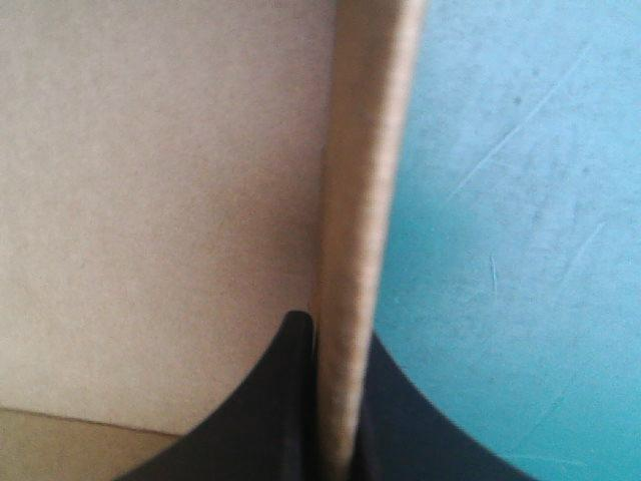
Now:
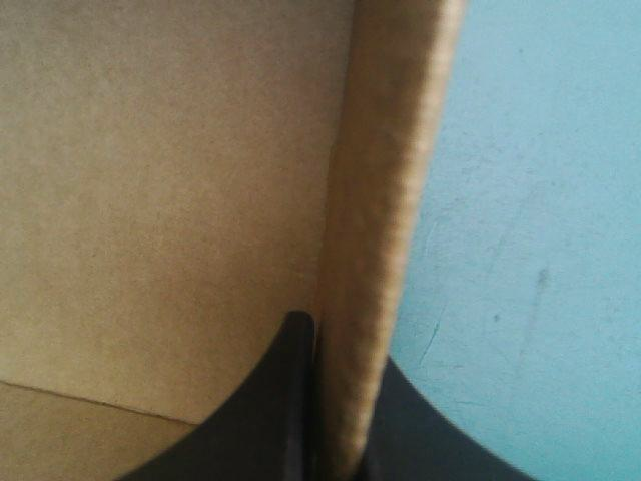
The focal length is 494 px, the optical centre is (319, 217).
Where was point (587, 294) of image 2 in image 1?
out of view
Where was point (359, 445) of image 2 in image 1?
on the gripper
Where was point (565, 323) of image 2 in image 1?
out of view
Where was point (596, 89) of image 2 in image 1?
out of view
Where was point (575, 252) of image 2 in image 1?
out of view
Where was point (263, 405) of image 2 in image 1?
on the gripper
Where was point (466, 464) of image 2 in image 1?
on the gripper
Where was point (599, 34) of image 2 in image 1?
out of view
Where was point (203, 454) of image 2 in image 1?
on the gripper
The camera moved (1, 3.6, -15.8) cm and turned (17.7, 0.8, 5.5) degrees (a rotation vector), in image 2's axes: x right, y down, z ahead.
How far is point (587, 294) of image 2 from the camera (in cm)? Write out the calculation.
Same point in image 1: out of view, so can't triangulate
Depth: about 30.1 cm
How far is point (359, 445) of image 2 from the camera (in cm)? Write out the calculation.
Same point in image 1: it moves with the camera, so can't triangulate
Depth: about 6.8 cm
